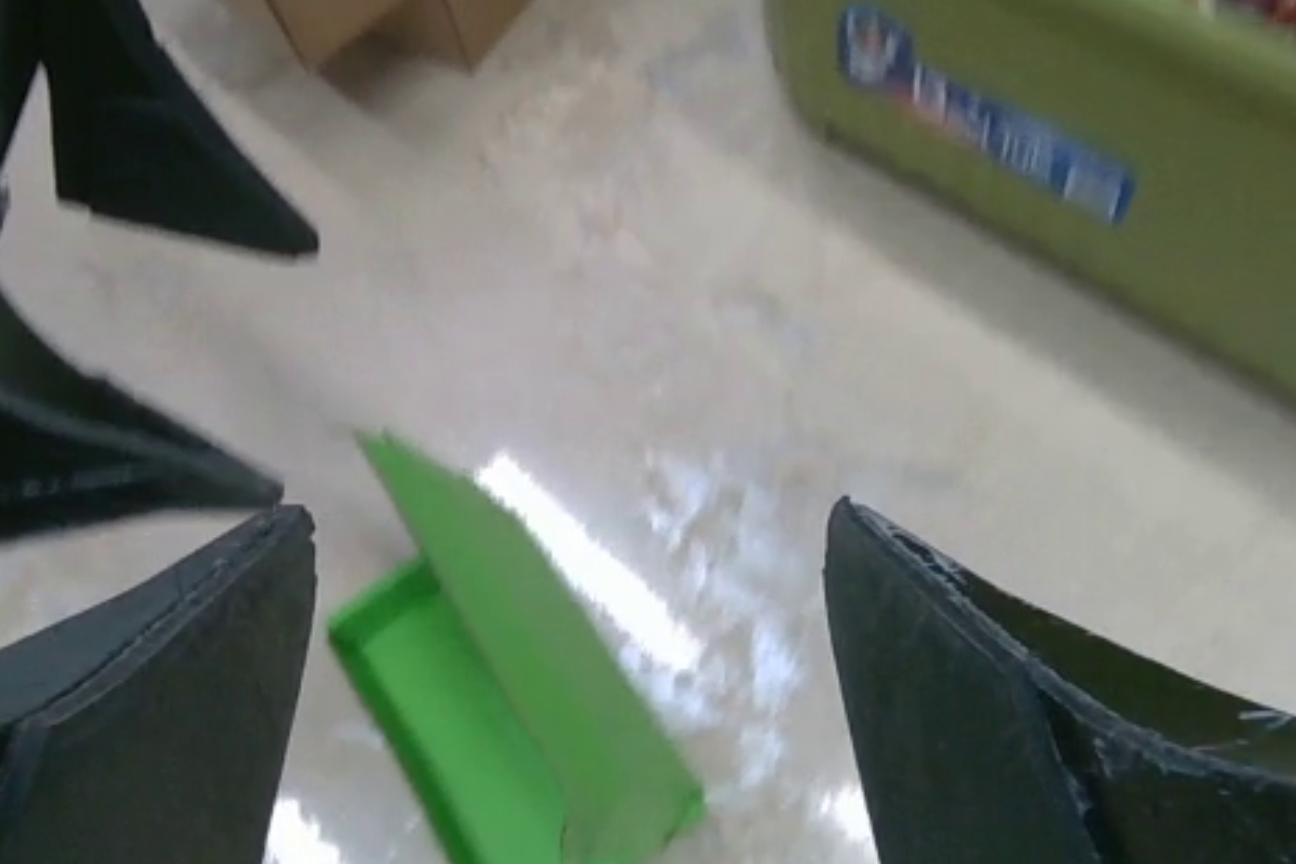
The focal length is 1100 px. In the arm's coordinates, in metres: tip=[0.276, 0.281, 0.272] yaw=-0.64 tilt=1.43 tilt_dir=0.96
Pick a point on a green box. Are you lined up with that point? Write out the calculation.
Green box: at (1236, 176)
Where the gripper would land, going straight down: (711, 847)
Offset right in the image ≈ 0.170 m
Offset up in the image ≈ 0.157 m
Image right, in the arm's axes = (cos(yaw), sin(yaw)) = (cos(-0.64), sin(-0.64)) = (0.802, -0.597)
Image up, in the arm's axes = (-sin(yaw), cos(yaw)) = (0.597, 0.802)
Move = offset right × image right + offset up × image up = 0.170 × (0.802, -0.597) + 0.157 × (0.597, 0.802) = (0.230, 0.024) m
Goal = tip + move = (0.276, 0.281) + (0.230, 0.024) = (0.506, 0.305) m
Distance to move = √(0.230² + 0.024²) = 0.231 m
Lined up (within 0.02 m)? 0.231 ≥ 0.02, so no
